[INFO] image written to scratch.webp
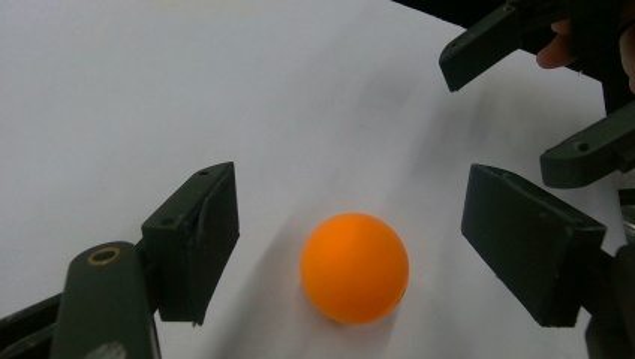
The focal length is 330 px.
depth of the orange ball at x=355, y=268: 10.6 centimetres
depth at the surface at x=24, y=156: 14.8 centimetres
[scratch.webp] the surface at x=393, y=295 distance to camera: 10.9 centimetres
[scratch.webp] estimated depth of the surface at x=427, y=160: 19.0 centimetres
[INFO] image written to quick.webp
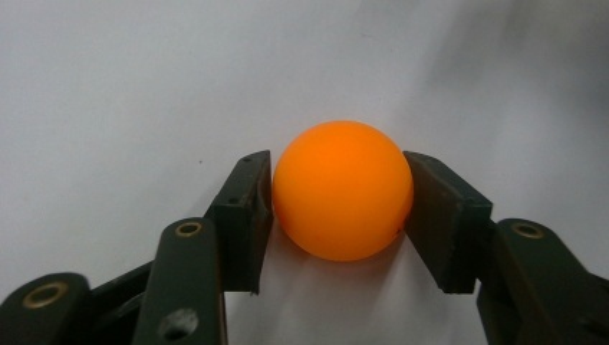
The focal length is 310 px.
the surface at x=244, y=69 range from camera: 14.3 centimetres
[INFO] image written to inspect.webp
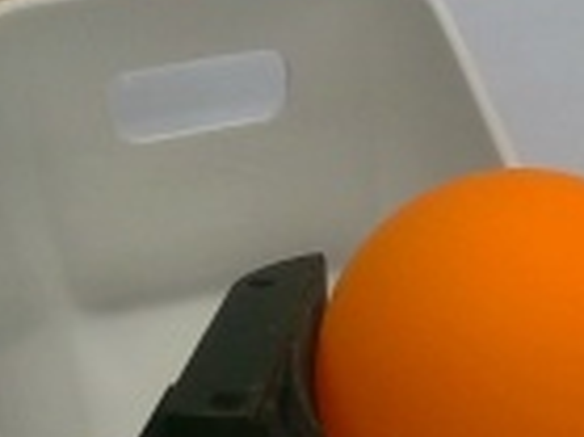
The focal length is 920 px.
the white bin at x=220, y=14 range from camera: 20.4 centimetres
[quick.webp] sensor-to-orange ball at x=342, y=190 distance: 7.4 centimetres
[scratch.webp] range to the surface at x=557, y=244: 6.7 centimetres
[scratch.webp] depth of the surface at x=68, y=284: 5.6 centimetres
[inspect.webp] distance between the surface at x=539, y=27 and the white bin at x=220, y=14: 16.9 centimetres
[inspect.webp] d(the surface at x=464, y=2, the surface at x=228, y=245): 14.8 centimetres
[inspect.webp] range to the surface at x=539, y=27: 33.3 centimetres
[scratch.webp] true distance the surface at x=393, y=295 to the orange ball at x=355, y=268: 1.6 centimetres
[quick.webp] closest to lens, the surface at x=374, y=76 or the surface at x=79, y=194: The surface at x=79, y=194
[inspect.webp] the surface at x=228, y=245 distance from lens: 25.4 centimetres
